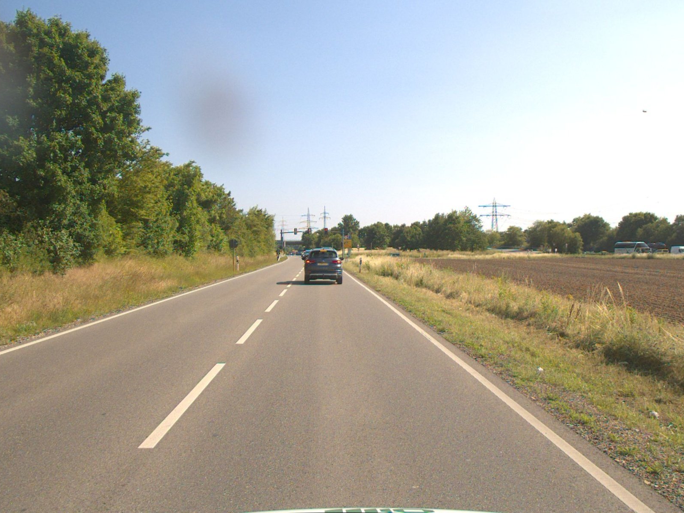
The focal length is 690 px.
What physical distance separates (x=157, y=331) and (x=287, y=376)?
5197 mm

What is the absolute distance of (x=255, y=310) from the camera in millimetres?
17553

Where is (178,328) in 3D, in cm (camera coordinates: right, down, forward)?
(-318, 133, 1341)

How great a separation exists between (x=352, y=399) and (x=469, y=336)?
5.50 metres

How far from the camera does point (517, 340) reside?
1241 cm

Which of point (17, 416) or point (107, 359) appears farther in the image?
point (107, 359)

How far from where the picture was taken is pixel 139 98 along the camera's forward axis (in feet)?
84.4

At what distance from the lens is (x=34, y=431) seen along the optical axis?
19.2 feet

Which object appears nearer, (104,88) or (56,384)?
(56,384)

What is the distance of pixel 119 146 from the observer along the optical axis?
81.7ft

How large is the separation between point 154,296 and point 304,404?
16957 mm

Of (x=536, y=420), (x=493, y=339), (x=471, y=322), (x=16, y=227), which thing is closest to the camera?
(x=536, y=420)

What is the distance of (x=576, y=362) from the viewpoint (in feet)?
33.0

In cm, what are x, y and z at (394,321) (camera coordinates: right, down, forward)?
(114, 135, 1500)

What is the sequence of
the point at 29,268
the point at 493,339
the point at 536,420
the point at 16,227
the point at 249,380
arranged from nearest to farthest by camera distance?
the point at 536,420, the point at 249,380, the point at 493,339, the point at 29,268, the point at 16,227

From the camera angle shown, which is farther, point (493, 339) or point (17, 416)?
point (493, 339)

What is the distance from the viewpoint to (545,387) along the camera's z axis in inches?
317

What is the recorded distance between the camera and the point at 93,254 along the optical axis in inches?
1022

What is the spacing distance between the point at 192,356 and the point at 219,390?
2554mm

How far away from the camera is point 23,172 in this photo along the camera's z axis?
72.4 feet

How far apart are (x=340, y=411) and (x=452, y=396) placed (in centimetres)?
138

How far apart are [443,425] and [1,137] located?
2013cm

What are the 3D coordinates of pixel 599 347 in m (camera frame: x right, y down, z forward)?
(4.17, 1.41, 11.20)
